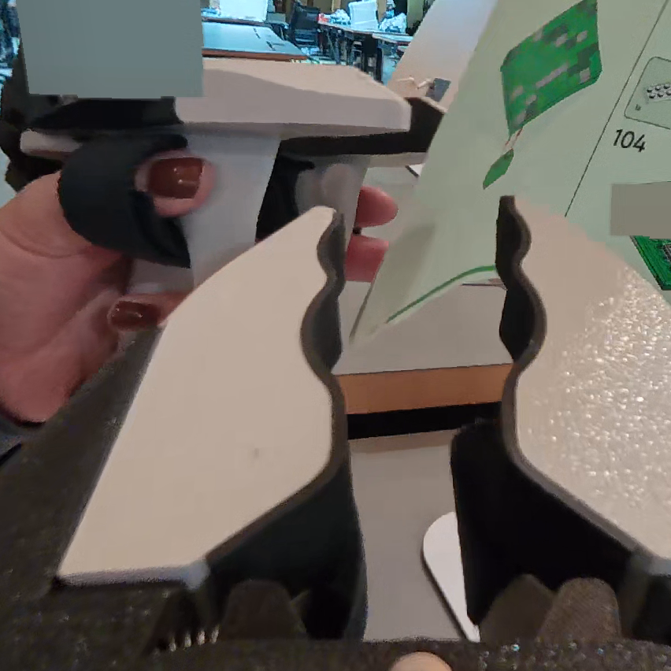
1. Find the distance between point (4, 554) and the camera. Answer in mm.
73 millimetres.
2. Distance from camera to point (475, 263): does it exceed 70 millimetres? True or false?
True.
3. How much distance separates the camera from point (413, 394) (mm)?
441 millimetres.
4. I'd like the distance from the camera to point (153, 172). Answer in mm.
161 millimetres.
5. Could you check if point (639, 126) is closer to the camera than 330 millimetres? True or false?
True.
